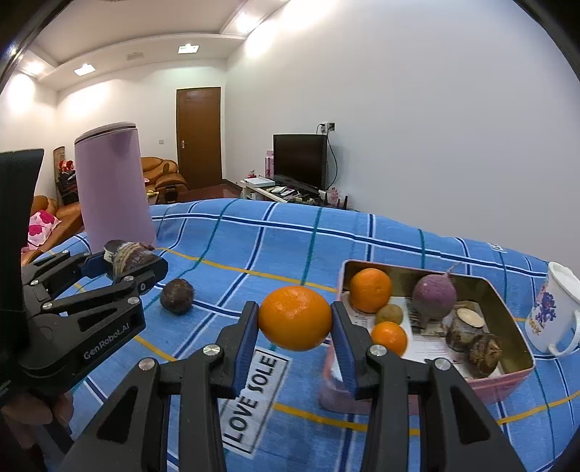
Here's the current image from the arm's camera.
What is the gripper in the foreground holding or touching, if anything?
An orange round fruit is between the tips of the black gripper's fingers.
Measure how far the purple round root near 435,296 and the dark round fruit near 177,296 are from each other.
26.9 centimetres
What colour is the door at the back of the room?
The door is brown.
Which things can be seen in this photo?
There is a box of round produce, a mug, a tall cylinder, a patterned tablecloth, a screen, brown armchairs, a door and black gripper parts.
